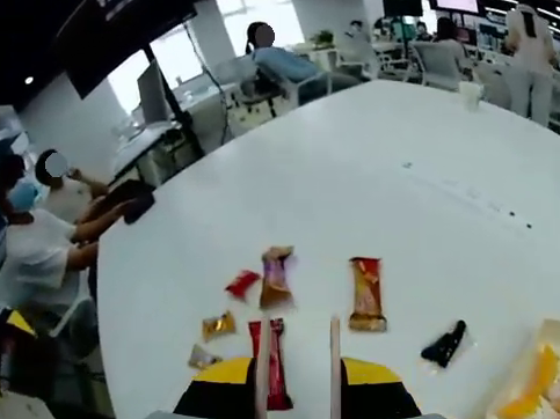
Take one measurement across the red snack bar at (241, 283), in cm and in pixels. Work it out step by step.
Actual span ≈ 3.7 cm
Edges: (233, 296), (250, 271)
Span in the image = √((250 - 233)² + (296 - 271)²) = 30 px
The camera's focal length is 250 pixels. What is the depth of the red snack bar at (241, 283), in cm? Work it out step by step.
Distance = focal length × actual span / span in the image = 250 × 3.7 / 30 = 30.8 cm
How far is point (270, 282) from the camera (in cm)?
26.4
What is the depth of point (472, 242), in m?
0.252
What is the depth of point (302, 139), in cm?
54.1
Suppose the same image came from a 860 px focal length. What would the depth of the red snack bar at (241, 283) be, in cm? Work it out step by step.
Distance = focal length × actual span / span in the image = 860 × 3.7 / 30 = 106.1 cm
